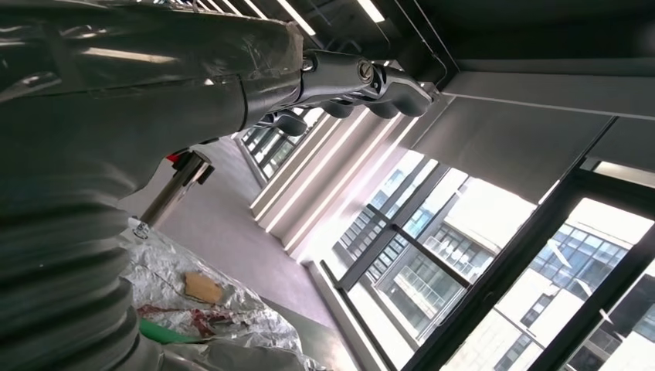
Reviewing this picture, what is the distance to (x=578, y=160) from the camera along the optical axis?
8.351 ft

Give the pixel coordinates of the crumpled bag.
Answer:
(201,302)

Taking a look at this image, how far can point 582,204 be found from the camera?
2.488m

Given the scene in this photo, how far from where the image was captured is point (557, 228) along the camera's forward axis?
8.166 ft

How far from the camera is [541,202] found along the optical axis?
2599mm
